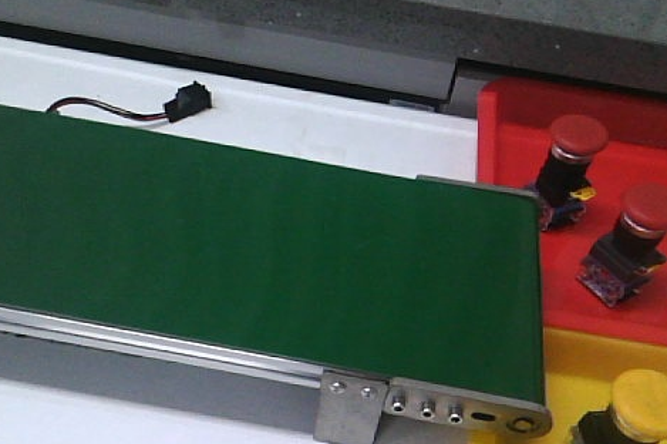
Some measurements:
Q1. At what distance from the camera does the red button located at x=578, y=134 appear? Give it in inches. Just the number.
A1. 18

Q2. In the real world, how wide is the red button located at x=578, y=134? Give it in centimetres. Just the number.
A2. 4

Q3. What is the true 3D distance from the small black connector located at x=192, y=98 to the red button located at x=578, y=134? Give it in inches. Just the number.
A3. 12

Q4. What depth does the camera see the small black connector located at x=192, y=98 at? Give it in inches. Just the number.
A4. 22

